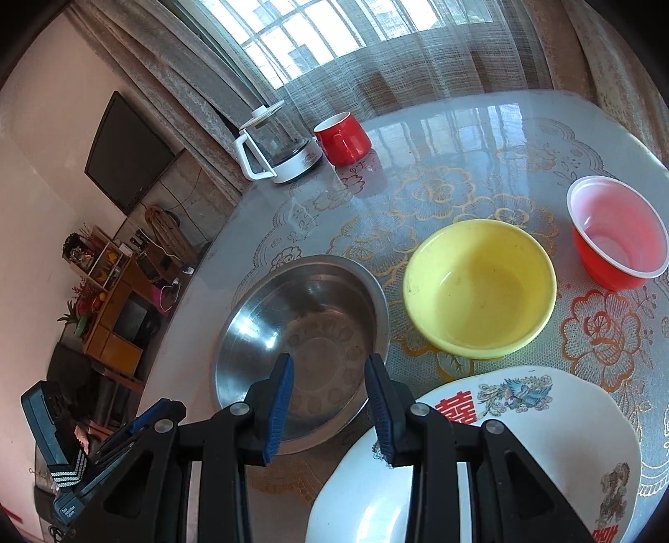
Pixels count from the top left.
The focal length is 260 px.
Tell me the distance from the viewpoint to the red mug located at (343, 138). Report lengths in cm. Leave out the unit. 39.1
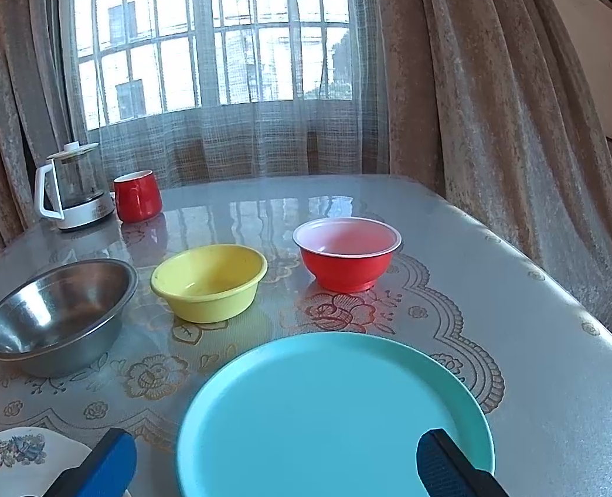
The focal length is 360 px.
Tell me the distance from the viewpoint to the table located at (548, 357). Report lengths in cm. Leave out the unit. 27.8
